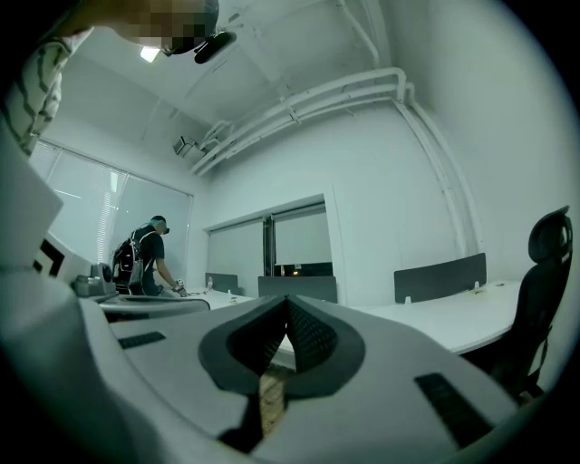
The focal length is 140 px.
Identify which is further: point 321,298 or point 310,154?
point 310,154

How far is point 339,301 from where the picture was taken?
100.7 centimetres

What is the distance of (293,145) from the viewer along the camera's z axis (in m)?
1.593

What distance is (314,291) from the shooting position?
1.059 m

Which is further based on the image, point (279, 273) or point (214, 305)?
point (279, 273)

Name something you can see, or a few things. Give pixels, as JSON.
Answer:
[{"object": "black chair", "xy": [544, 272]}, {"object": "grey partition", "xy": [440, 277]}, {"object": "white counter", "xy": [454, 323]}, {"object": "backpack", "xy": [123, 261]}]

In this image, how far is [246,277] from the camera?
1.696 meters

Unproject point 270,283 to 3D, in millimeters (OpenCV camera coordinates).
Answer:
(-181, 517, 1279)

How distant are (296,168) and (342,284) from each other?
1.280 m

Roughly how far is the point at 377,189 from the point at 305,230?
814mm

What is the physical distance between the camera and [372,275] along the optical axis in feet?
3.120

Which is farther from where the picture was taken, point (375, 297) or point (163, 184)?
point (163, 184)

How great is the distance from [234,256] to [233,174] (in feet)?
4.310

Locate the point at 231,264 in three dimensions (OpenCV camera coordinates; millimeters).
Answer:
(-831, 494, 1871)

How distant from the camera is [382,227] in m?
0.982

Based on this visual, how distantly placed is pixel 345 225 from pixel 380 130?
1116mm

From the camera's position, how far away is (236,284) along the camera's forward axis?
1.510 metres

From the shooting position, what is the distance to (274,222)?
170.3cm
